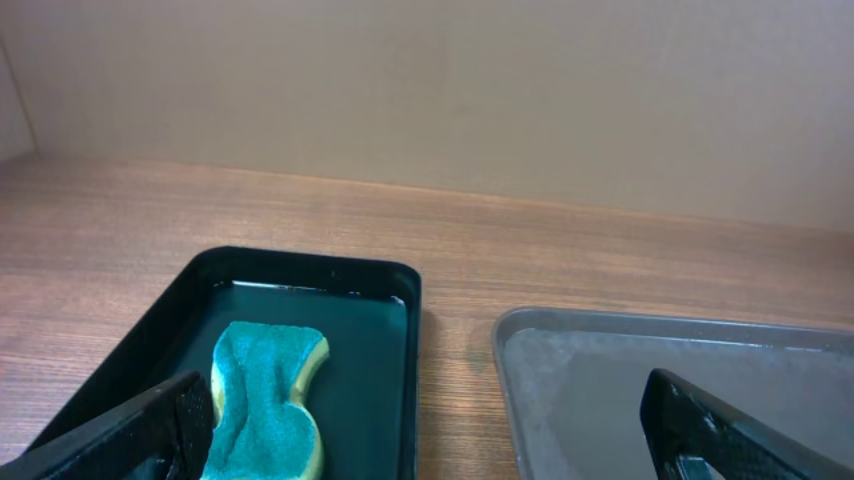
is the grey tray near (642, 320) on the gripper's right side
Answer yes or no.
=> yes
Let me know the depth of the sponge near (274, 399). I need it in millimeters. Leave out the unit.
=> 251
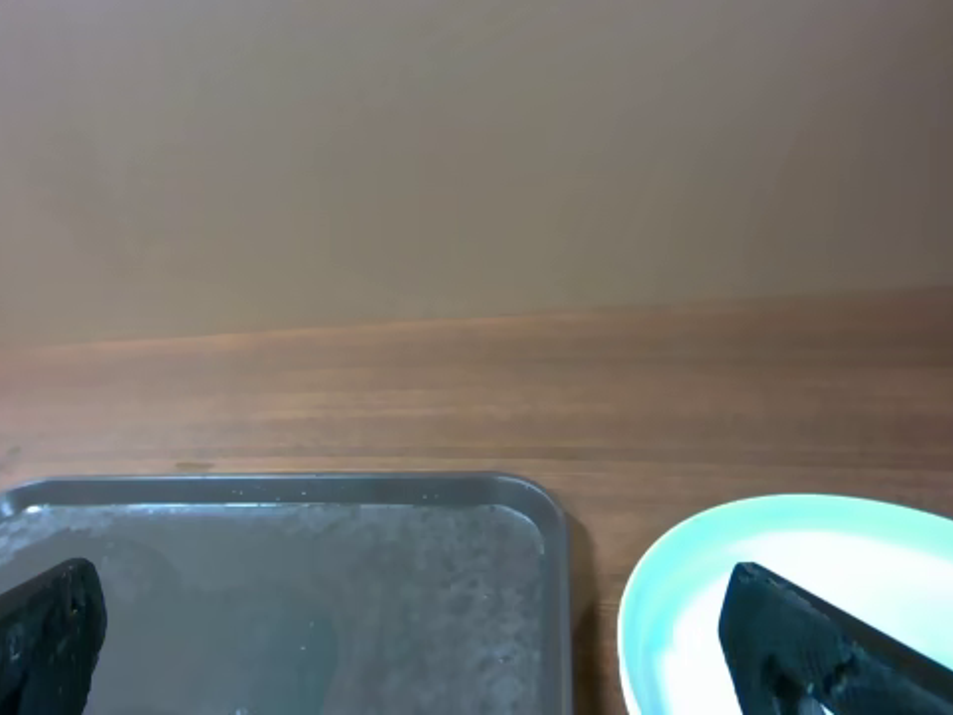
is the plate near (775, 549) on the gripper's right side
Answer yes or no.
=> yes
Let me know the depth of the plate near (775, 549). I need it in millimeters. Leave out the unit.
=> 295
